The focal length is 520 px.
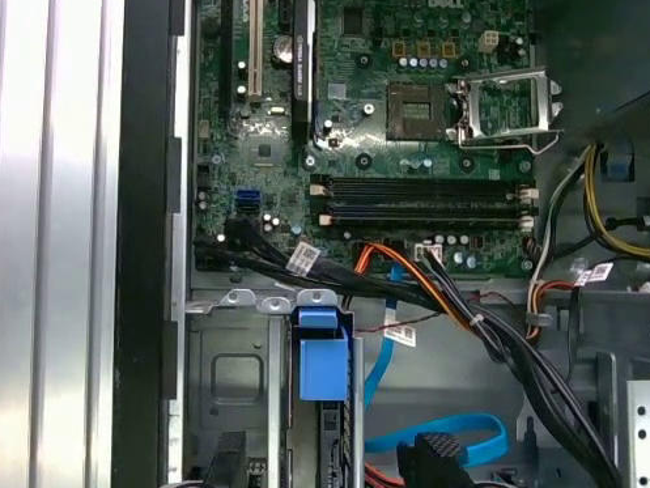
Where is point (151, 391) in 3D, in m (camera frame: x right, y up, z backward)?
(-0.069, -0.058, -0.200)

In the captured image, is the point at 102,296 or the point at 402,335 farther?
the point at 102,296

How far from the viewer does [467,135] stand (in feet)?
1.247

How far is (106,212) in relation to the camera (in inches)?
14.81

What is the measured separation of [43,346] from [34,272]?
5.4 centimetres

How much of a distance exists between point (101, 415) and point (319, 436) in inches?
8.44

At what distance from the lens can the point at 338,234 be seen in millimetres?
367

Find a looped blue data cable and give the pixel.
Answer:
(484, 452)

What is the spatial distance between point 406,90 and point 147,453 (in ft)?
0.967

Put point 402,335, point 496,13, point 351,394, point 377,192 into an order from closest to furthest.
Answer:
point 351,394
point 402,335
point 377,192
point 496,13

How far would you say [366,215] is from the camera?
357 mm

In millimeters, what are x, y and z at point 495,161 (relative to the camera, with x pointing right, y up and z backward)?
(123, 60, -384)

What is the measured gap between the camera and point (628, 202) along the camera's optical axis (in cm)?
40.1

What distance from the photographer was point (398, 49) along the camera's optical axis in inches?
14.94

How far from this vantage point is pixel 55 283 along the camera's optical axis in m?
0.369

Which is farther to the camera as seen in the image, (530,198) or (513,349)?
(530,198)

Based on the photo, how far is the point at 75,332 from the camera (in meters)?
0.367

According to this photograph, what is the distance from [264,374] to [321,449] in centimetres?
15.2
